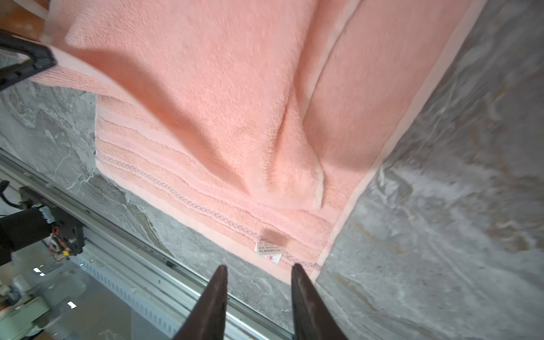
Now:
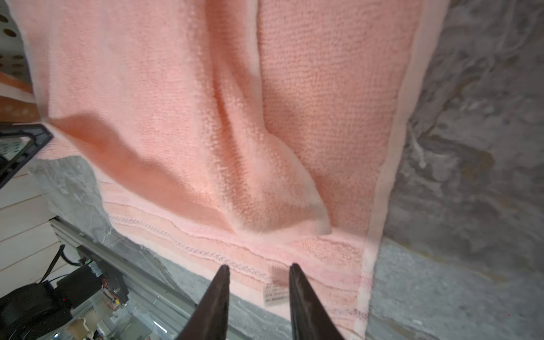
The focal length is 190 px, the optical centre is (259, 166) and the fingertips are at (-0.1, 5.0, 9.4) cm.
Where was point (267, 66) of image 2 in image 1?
[316, 96]
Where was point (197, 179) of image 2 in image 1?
[228, 150]
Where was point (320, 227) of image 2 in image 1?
[314, 206]
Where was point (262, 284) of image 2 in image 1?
[250, 241]
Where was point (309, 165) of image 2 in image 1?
[323, 167]
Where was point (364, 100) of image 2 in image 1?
[367, 142]
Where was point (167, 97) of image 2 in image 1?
[227, 80]
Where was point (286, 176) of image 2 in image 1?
[310, 170]
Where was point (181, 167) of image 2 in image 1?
[215, 136]
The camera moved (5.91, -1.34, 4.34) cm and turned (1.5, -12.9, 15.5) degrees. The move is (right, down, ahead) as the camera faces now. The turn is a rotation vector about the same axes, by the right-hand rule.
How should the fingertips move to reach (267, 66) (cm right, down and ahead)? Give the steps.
Match in image 1: (316, 96)
Lens distortion: small
Without the rotation = (316, 96) rotated by (-1.5, 12.9, -15.5) degrees = (343, 76)
Parallax in x = 343 - 267 = 76 px
Pixels from centre = 343 - 259 = 84 px
Depth = (focal length * move right - pixels from centre * move ahead) / parallax = (190 * 5.91 - 84 * 4.34) / 76 = (1122.9 - 364.56) / 76 = 758.34 / 76 = 10.0 cm
Right of the camera ~ 0.4 cm
Down from the camera ~ -4.9 cm
Offset = (right, down, depth) - fingertips = (0.4, -4.9, 10.0) - (-0.1, 5.0, 9.4) = (0.5, -9.9, 0.6) cm
If I closed now, would that point be between the fingertips? no
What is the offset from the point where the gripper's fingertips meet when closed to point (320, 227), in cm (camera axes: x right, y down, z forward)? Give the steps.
Match in image 1: (314, 206)
Lens distortion: small
Without the rotation = (314, 206) rotated by (-1.5, 12.9, -15.5) degrees = (375, 192)
Parallax in x = 375 - 320 = 55 px
Pixels from centre = 375 - 259 = 116 px
Depth = (focal length * move right - pixels from centre * move ahead) / parallax = (190 * 5.91 - 116 * 4.34) / 55 = (1122.9 - 503.44) / 55 = 619.46 / 55 = 11.3 cm
Right of the camera ~ 3.6 cm
Down from the camera ~ 3.3 cm
Offset = (right, down, depth) - fingertips = (3.6, 3.3, 11.3) - (-0.1, 5.0, 9.4) = (3.7, -1.7, 1.9) cm
If I closed now, would that point be between the fingertips? no
